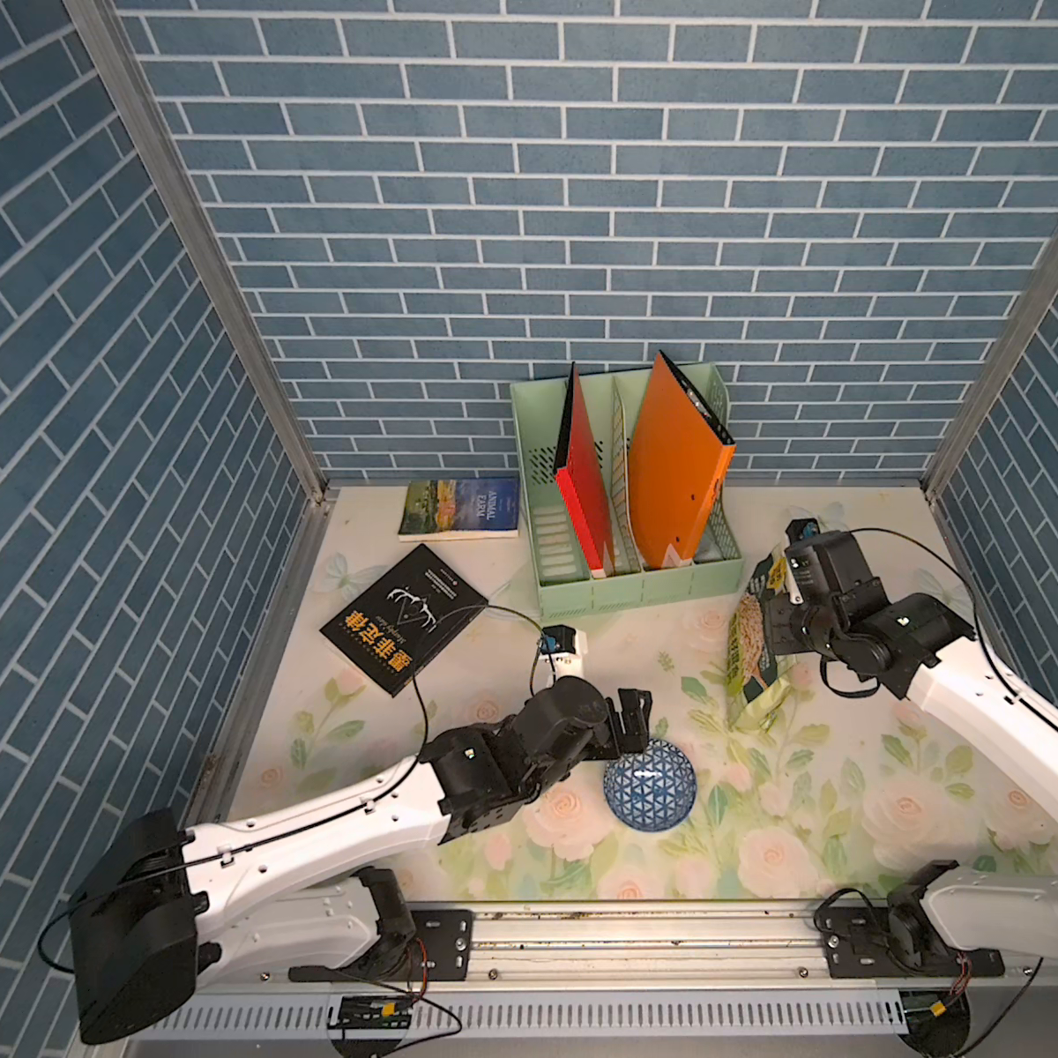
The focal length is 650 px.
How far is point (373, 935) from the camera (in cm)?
62.0
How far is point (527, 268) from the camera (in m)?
0.942
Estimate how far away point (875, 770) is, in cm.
89.3
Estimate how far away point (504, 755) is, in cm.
59.0
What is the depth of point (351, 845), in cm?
47.9
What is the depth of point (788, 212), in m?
0.883
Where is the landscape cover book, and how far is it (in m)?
(434, 509), 1.178 m
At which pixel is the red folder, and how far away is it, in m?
(580, 465), 1.135 m
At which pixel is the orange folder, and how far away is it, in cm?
(679, 456), 91.7 cm
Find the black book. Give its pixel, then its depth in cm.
(409, 614), 100.8 cm
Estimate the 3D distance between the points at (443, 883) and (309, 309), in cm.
83.5
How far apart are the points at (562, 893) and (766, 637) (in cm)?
40.3
